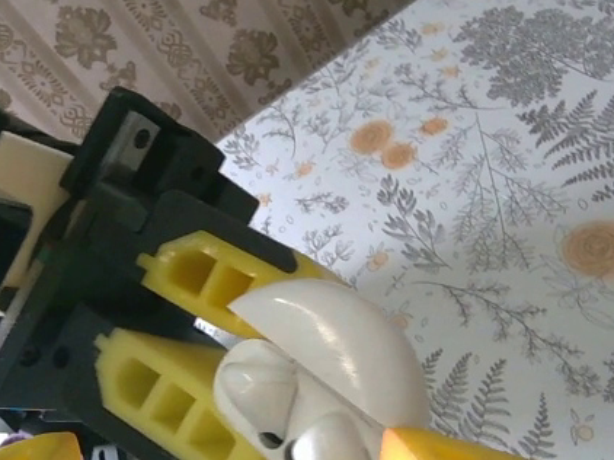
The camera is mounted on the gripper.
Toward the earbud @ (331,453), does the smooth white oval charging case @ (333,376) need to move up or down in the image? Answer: down
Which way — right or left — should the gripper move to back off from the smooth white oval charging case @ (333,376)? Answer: left
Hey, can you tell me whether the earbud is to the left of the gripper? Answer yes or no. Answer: no
